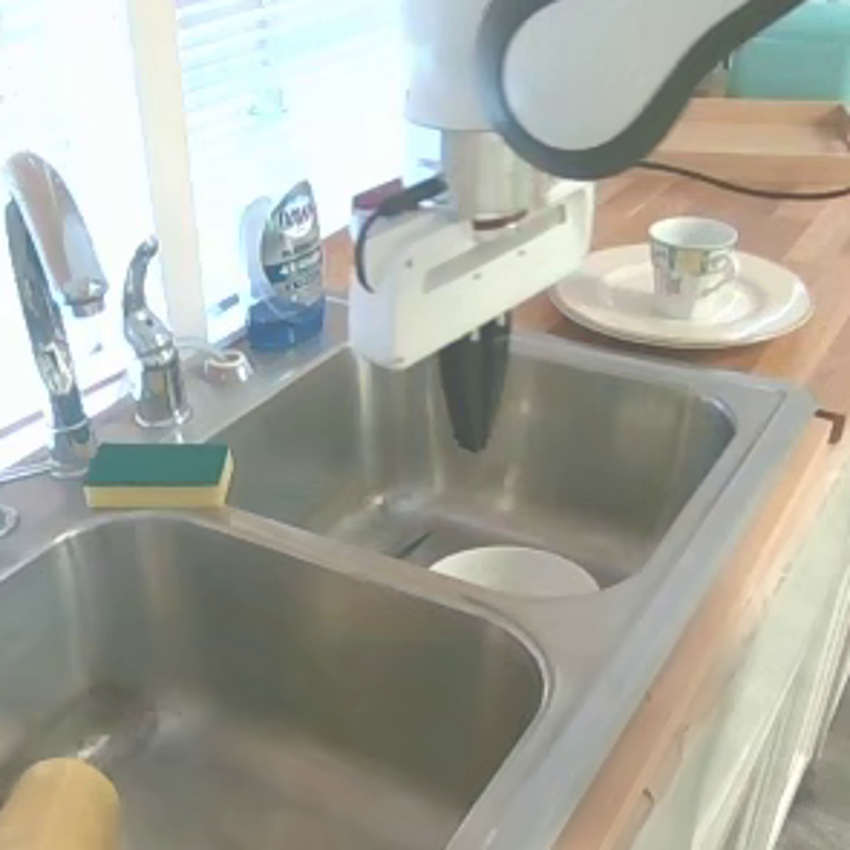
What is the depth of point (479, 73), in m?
0.54
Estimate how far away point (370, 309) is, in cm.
65.3
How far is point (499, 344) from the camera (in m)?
0.75
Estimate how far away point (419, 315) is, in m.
0.66
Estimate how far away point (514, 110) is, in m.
0.52
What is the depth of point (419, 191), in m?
0.65
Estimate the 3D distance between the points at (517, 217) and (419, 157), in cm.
7.1
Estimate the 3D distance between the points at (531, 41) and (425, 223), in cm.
15.8
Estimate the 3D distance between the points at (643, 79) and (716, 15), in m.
0.04
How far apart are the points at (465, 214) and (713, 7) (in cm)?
20.1
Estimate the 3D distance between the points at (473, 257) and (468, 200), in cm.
4.5
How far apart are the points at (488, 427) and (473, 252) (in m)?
0.14
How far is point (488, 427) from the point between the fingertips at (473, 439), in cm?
1.6
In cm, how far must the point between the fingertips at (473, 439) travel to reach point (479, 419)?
2.6
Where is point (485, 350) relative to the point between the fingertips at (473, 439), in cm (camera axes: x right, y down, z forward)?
0.3, -5.4, -4.8
